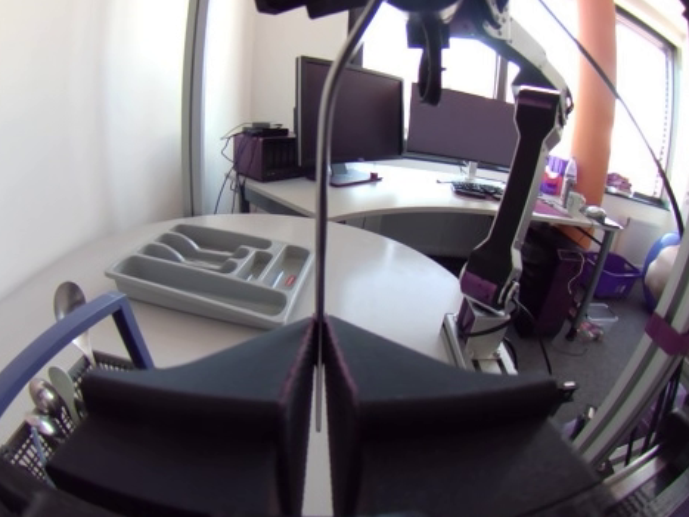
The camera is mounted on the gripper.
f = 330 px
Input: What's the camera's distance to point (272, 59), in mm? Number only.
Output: 1949
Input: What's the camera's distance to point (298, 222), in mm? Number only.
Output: 993
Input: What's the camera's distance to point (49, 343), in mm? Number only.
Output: 140
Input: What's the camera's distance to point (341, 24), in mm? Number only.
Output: 1883
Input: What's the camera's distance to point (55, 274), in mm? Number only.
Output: 558
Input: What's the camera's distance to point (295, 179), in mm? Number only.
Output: 1528
